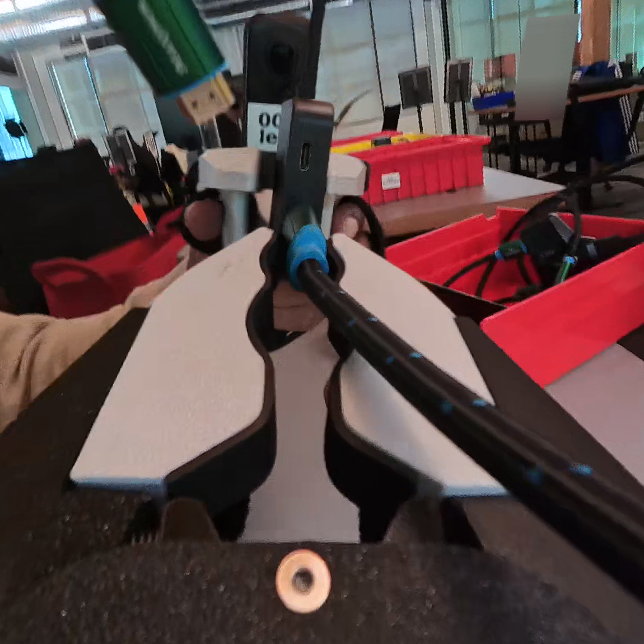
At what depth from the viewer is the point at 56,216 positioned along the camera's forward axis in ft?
3.60

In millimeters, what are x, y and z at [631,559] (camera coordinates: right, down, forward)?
(29, 22, 47)

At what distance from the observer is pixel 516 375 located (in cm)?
8.5

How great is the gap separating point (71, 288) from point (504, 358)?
98.7cm

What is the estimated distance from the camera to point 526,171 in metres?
4.17

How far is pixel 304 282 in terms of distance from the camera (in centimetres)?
10.7

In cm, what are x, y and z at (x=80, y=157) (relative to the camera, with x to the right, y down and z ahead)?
(-67.9, -46.9, 119.3)

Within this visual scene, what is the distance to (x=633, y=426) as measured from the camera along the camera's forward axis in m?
0.37

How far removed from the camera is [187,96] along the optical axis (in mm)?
113

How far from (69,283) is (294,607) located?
0.99 m

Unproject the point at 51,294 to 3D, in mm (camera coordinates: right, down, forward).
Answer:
(-578, -65, 942)

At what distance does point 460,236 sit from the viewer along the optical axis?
0.58m

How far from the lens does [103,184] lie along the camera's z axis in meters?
1.23

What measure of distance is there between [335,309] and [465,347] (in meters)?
0.03

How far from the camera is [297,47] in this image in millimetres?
242
